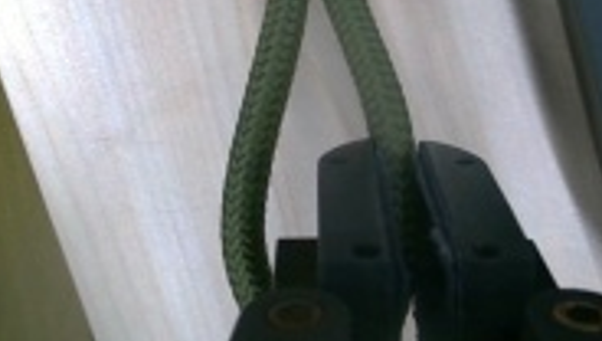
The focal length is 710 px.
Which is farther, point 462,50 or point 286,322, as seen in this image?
point 462,50

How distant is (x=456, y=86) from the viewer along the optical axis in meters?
0.157

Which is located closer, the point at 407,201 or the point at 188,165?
the point at 407,201

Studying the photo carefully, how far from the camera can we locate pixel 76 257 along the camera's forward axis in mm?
184

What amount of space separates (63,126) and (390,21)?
0.277 feet

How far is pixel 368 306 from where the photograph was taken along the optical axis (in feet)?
0.248

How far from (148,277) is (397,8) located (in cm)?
9.0

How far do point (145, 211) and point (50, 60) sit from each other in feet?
0.143

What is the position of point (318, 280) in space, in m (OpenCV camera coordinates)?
(0.002, 0.012, 0.077)

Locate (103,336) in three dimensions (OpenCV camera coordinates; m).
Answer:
(-0.051, 0.042, 0.186)

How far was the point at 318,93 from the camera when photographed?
164 mm

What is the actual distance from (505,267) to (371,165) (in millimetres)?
29

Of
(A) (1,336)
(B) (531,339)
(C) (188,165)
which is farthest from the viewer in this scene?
(A) (1,336)

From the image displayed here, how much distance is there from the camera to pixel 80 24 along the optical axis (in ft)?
0.568

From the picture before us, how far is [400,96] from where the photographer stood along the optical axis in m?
0.104

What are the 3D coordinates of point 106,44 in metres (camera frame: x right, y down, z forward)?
(-0.046, -0.030, 0.173)

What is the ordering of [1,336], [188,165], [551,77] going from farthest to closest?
[1,336] > [188,165] > [551,77]

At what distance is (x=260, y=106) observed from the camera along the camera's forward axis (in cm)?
10.0

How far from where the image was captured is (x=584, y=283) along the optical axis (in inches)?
6.27

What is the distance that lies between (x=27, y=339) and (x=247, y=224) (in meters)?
0.165

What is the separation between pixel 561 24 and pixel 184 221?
98mm

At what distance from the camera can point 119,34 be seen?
0.562ft
